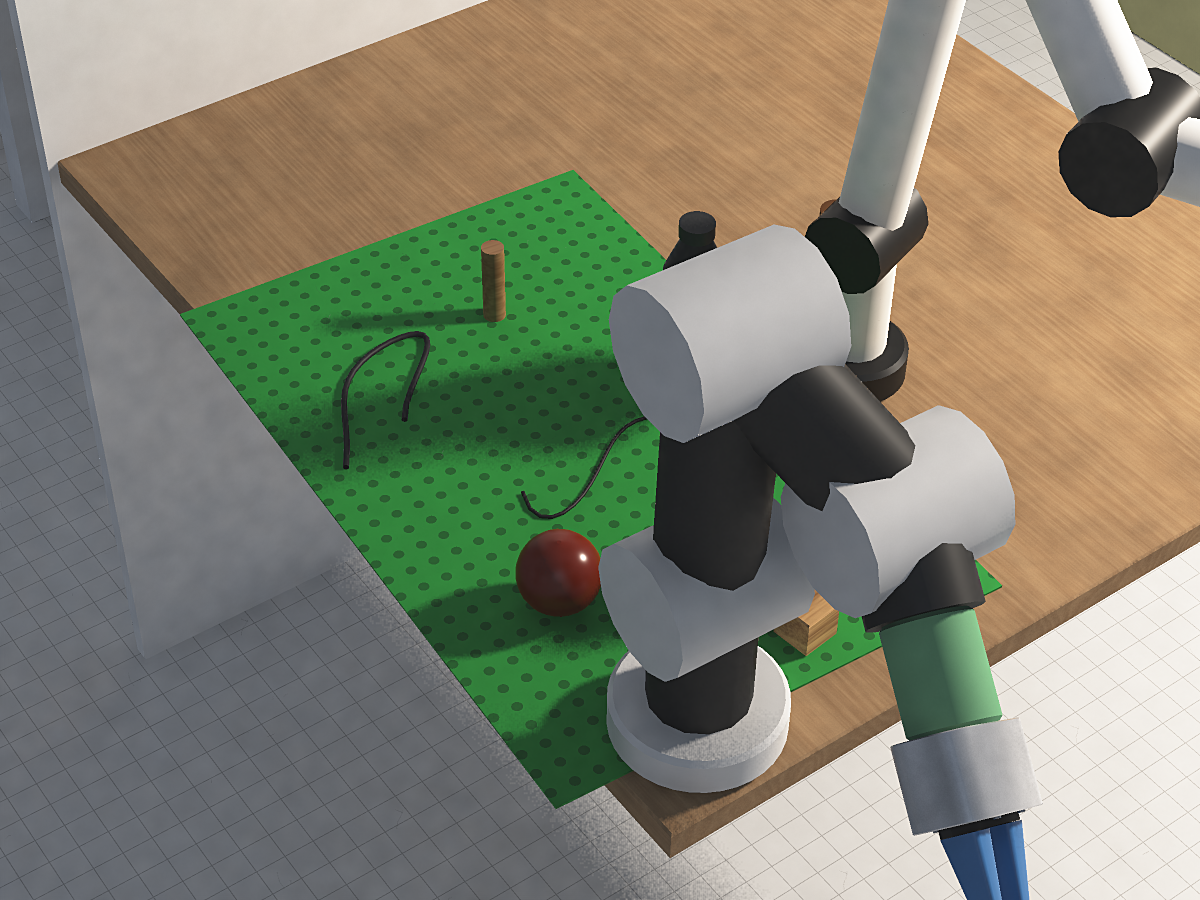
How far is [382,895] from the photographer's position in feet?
7.80

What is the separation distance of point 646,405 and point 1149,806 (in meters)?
1.31

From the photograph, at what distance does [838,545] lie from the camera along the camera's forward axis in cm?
139.2

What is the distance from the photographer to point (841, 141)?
2.16m

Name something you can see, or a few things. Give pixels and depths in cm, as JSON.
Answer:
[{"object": "ball", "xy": [558, 572], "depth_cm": 166.2}]

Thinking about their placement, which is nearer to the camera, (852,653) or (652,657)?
(652,657)

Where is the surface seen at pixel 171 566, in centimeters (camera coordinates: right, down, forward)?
(-48.9, 13.3, 254.9)

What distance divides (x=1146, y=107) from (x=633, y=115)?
2.653 feet

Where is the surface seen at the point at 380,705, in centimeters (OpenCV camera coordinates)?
(-25.2, 29.4, 256.7)

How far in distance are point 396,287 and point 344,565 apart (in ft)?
2.62

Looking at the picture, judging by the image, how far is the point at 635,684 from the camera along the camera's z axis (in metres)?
1.61

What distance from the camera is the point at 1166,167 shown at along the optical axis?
1.45 m

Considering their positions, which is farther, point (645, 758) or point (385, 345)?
point (385, 345)

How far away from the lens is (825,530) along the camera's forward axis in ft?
4.59

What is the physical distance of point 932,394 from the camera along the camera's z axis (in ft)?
6.23

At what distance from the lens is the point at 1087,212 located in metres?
2.08

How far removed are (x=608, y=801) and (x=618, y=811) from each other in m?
0.02

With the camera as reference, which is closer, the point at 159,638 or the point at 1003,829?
the point at 1003,829
